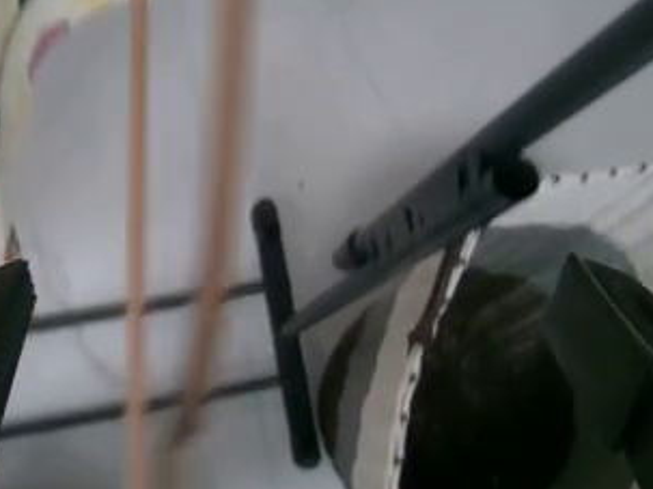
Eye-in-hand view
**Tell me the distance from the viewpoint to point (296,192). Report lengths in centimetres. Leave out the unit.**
111.4

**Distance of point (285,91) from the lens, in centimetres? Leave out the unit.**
112.5

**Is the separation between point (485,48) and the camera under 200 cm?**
yes

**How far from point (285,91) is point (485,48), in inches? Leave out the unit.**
14.0

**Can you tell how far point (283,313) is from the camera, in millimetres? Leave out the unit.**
1055

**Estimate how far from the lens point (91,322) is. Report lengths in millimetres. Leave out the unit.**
1006

